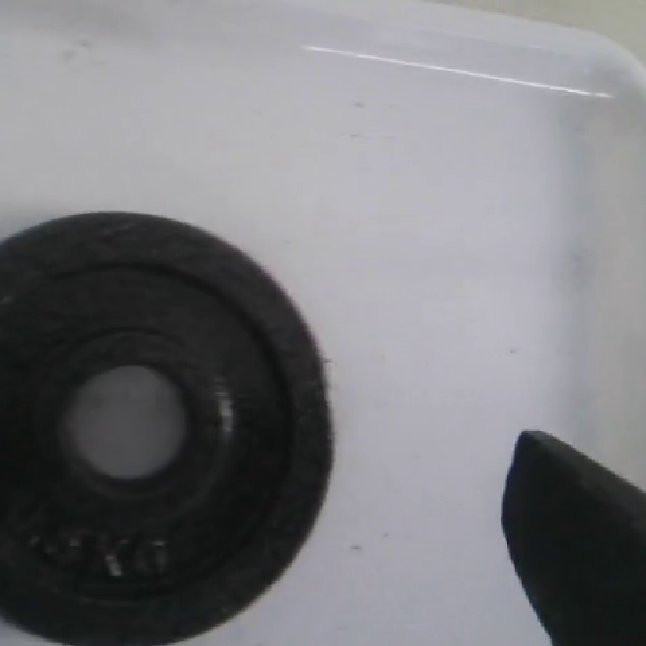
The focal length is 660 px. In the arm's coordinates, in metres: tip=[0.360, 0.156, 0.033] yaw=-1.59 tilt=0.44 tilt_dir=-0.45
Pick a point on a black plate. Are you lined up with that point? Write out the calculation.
Black plate: pixel (116, 431)
Where the gripper would land: (222, 445)
Gap right in the image: about -0.022 m
Gap up in the image: about 0.002 m
Image right, in the arm's axes = (cos(yaw), sin(yaw)) = (cos(-1.59), sin(-1.59)) = (-0.019, -1.000)
Image up, in the arm's axes = (-sin(yaw), cos(yaw)) = (1.000, -0.019)
Move = gap right * image right + gap up * image up = -0.022 * (-0.019, -1.000) + 0.002 * (1.000, -0.019) = (0.002, 0.022) m
Goal = tip + move = (0.360, 0.156) + (0.002, 0.022) = (0.362, 0.178) m
Distance to move = sqrt(0.002^2 + 0.022^2) = 0.022 m
Lined up (within 0.02 m)? 0.022 >= 0.02, so no
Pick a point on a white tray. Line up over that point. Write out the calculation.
White tray: pixel (424, 202)
Where the gripper would land: (222, 445)
Gap right in the image: about 0.053 m
Gap up in the image: about 0.058 m
Image right, in the arm's axes = (cos(yaw), sin(yaw)) = (cos(-1.59), sin(-1.59)) = (-0.019, -1.000)
Image up, in the arm's axes = (-sin(yaw), cos(yaw)) = (1.000, -0.019)
Move = gap right * image right + gap up * image up = 0.053 * (-0.019, -1.000) + 0.058 * (1.000, -0.019) = (0.057, -0.054) m
Goal = tip + move = (0.360, 0.156) + (0.057, -0.054) = (0.417, 0.102) m
Distance to move = sqrt(0.057^2 + (-0.054)^2) = 0.079 m
Already lined up (within 0.02 m)? 0.079 >= 0.02, so no
